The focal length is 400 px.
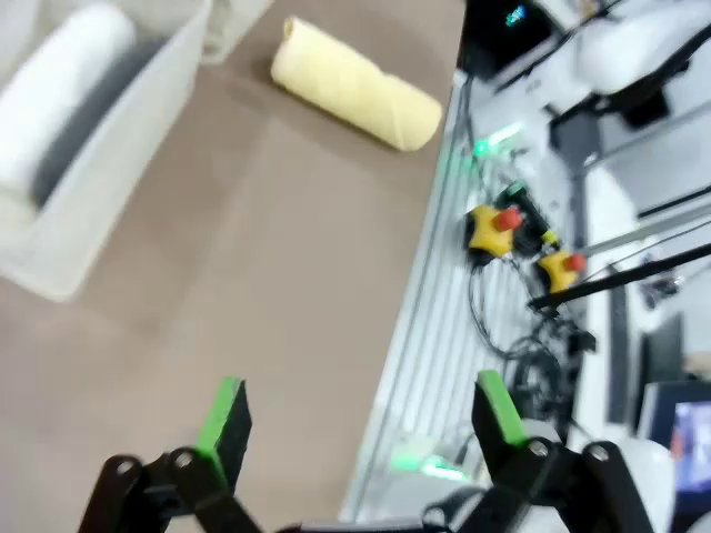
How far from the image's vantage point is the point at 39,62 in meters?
0.24

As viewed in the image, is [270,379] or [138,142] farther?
[270,379]

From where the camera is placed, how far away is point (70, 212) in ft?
0.73

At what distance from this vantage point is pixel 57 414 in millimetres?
265

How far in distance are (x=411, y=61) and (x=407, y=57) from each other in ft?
0.03

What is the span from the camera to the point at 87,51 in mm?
273

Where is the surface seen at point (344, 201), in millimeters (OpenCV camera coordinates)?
(-11, -83, 461)

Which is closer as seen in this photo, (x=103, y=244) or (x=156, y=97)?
(x=156, y=97)

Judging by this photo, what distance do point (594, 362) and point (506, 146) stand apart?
21.74 inches

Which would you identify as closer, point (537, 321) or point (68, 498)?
point (68, 498)

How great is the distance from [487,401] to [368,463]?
0.49 meters

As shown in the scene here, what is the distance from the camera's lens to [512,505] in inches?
2.90

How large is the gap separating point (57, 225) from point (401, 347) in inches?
20.20

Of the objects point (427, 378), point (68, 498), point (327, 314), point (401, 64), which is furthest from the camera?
point (427, 378)

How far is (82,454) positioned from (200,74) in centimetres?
41.6

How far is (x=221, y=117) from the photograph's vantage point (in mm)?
408

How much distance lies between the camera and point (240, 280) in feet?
1.25

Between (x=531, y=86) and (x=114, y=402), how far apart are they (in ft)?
2.83

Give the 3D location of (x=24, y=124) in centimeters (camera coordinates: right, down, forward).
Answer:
(-27.5, -12.4, 23.7)

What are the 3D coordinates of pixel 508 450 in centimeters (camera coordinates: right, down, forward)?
(4.3, 5.0, 10.0)

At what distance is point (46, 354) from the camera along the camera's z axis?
27.3 cm

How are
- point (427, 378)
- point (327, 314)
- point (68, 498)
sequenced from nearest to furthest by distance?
point (68, 498) → point (327, 314) → point (427, 378)

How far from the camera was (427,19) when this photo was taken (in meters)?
0.64
